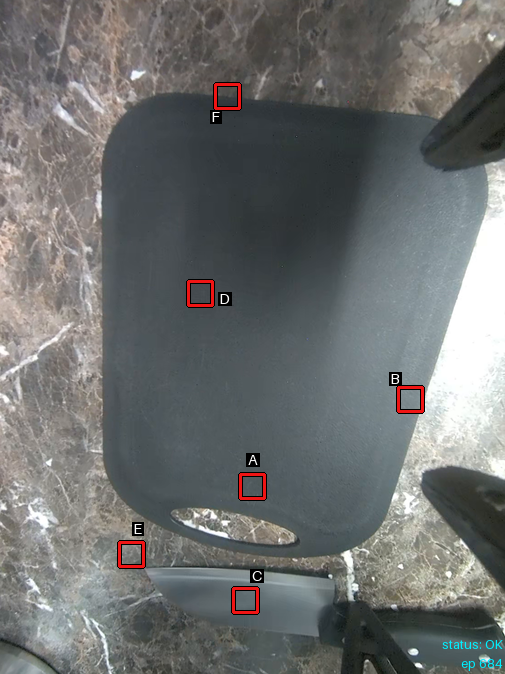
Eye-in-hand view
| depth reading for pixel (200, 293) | 195 millimeters |
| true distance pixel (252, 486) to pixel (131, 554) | 142 millimeters |
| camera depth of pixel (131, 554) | 286 millimeters |
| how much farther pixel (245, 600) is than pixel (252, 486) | 39 millimeters |
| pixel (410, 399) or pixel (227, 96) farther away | Pixel (410, 399) |
